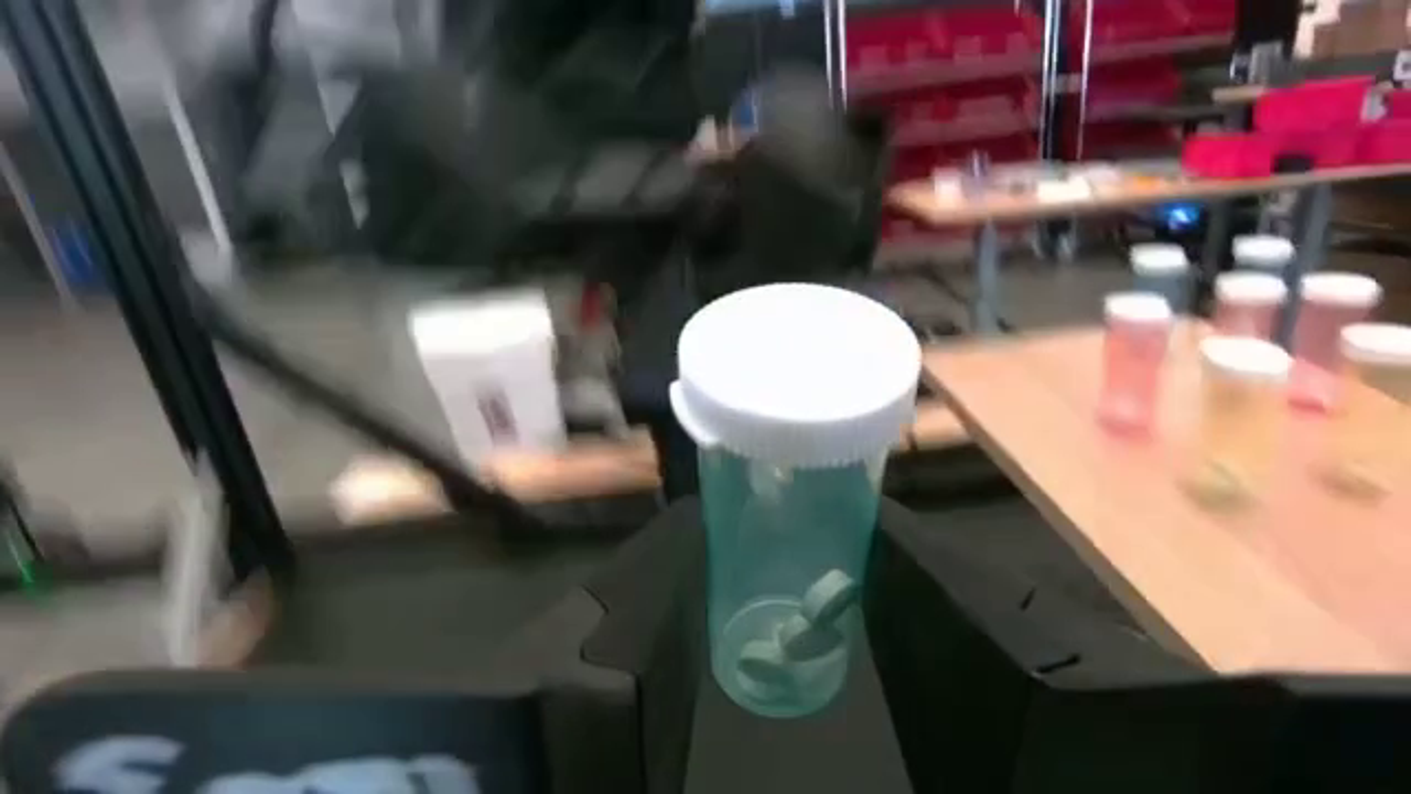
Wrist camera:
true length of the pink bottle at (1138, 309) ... 0.067 metres
